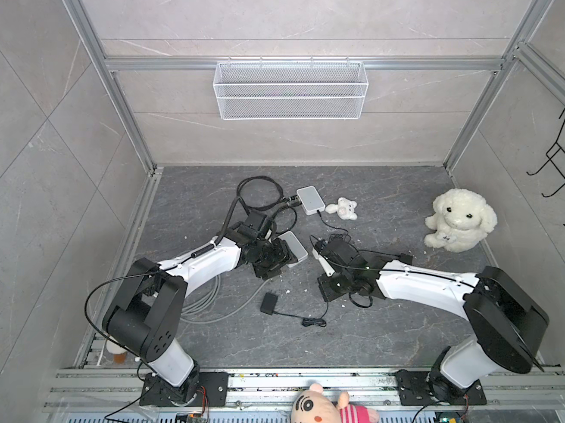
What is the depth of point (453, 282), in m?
0.51
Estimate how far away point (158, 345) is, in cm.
46.6
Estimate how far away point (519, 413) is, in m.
0.72
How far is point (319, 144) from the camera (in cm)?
120.8
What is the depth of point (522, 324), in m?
0.46
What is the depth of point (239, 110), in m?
0.99
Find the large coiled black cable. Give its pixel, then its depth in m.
(249, 179), 1.173 m
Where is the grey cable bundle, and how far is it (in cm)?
(218, 282), 91.3 cm
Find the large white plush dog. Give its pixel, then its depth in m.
(460, 221), 0.869 m
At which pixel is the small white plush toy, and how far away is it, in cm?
(344, 208), 105.2 cm
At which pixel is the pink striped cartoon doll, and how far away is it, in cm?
(317, 409), 65.9 cm
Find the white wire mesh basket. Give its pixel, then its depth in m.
(314, 94), 0.962 m
